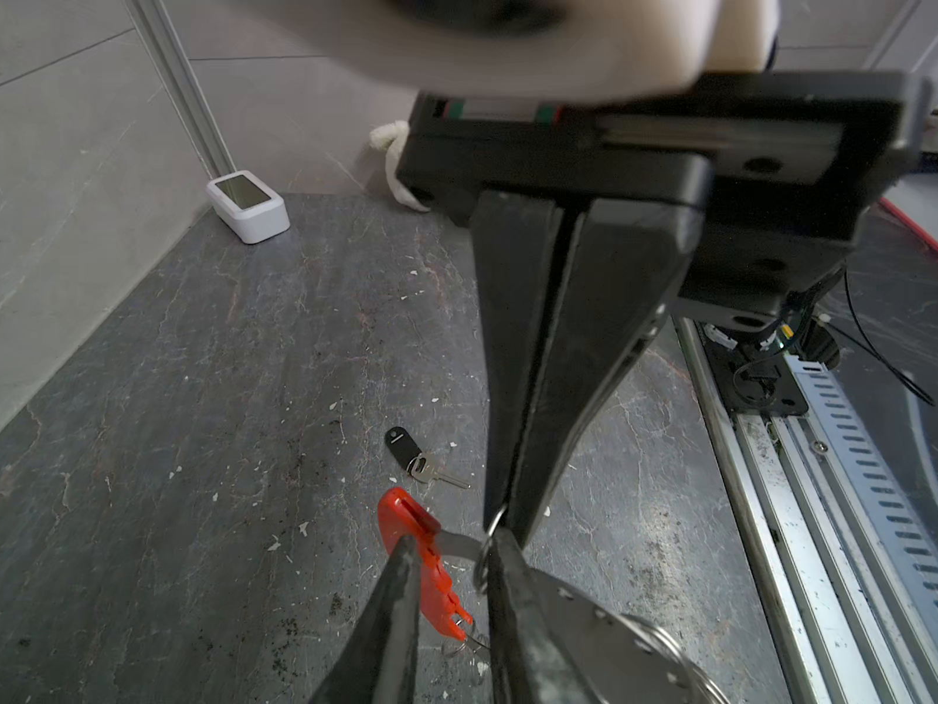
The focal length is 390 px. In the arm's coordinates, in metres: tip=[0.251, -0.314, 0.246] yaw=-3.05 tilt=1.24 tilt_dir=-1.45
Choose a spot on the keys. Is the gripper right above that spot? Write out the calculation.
Keys: pixel (417, 460)
Where the gripper would land: (479, 678)
Gap right in the picture ≈ -0.048 m
Gap up in the picture ≈ 0.146 m
Picture right, in the arm's axes = (cos(yaw), sin(yaw)) = (cos(-3.05), sin(-3.05)) = (-0.996, -0.091)
Picture up, in the arm's axes = (-sin(yaw), cos(yaw)) = (0.091, -0.996)
Move = gap right * picture right + gap up * picture up = -0.048 * (-0.996, -0.091) + 0.146 * (0.091, -0.996) = (0.061, -0.141) m
Goal = tip + move = (0.251, -0.314) + (0.061, -0.141) = (0.312, -0.455) m
Length of the move = sqrt(0.061^2 + (-0.141)^2) = 0.154 m
Lined up (within 0.02 m)? 0.154 >= 0.02, so no
